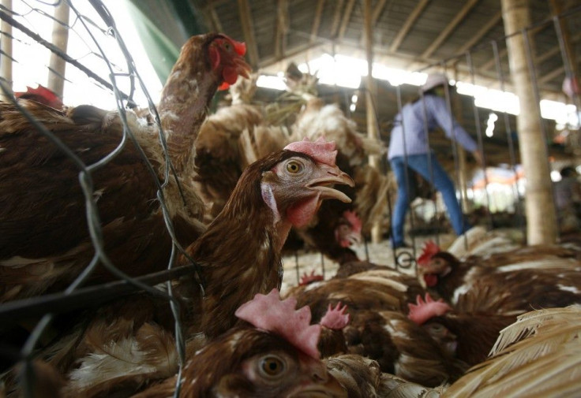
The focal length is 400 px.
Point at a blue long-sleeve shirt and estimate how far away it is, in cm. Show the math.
Pixel: (418, 128)
Endpoints: (391, 133), (457, 122)
Apparent size = √((457 - 391)² + (133 - 122)²) = 67 px
True size ≈ 57.5 cm
Depth = focal length × true size / apparent size = 400 × 57.5 / 67 = 343.3 cm
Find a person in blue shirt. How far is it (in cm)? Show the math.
Pixel: (422, 155)
Endpoints: (406, 245), (433, 73)
Apparent size = √((433 - 406)² + (245 - 73)²) = 174 px
True size ≈ 150.6 cm
Depth = focal length × true size / apparent size = 400 × 150.6 / 174 = 346.2 cm
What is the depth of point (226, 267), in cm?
120.2
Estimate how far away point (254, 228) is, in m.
1.244
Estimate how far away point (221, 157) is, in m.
2.469
